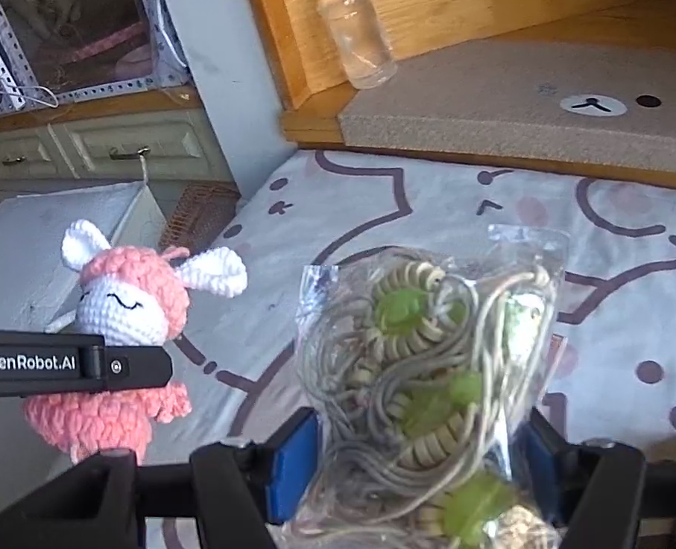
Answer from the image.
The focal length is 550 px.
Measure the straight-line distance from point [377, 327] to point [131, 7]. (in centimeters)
Roughly 81.2 cm in a straight line.
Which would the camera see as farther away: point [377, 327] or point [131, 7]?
My answer is point [131, 7].
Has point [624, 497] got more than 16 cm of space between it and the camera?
no
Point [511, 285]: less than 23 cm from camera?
yes
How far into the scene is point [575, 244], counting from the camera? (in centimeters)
45.8 cm, roughly.
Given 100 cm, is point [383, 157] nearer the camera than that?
yes
